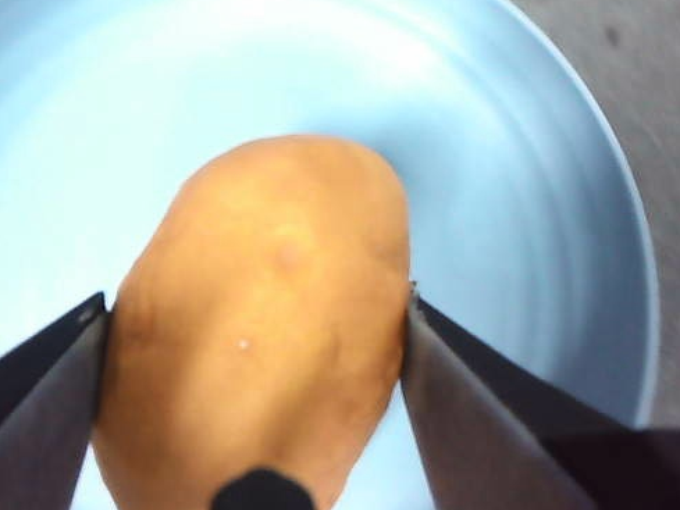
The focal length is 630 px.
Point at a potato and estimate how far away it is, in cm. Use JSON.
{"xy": [256, 349], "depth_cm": 9.6}
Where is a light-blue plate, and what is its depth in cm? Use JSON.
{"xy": [24, 154], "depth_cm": 17.7}
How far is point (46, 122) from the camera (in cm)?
17.8
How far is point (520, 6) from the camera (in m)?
0.19
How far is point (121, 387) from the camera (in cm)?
10.5
